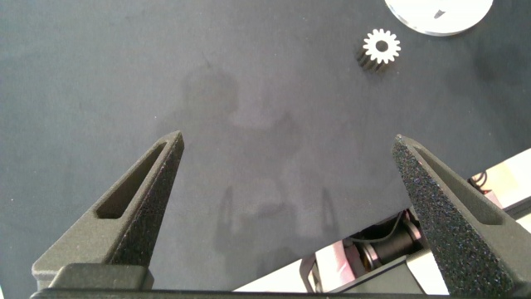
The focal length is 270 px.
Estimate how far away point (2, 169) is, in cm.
30.5
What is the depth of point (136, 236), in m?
0.079
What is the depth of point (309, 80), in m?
0.326
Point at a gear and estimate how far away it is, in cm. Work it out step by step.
Pixel: (378, 52)
Edges: (372, 68), (388, 30)
Apparent span = sqrt((388 - 372)^2 + (68 - 30)^2) = 41 px
True span ≈ 4.5 cm
Distance from the camera = focal length * true span / apparent span = 270 * 4.5 / 41 = 29.6 cm
